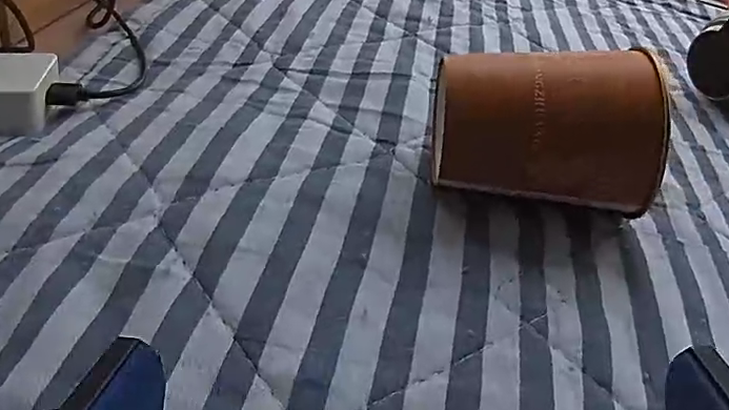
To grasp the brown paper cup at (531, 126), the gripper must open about 0.06 m.
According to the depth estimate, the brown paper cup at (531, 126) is 0.24 m from the camera.
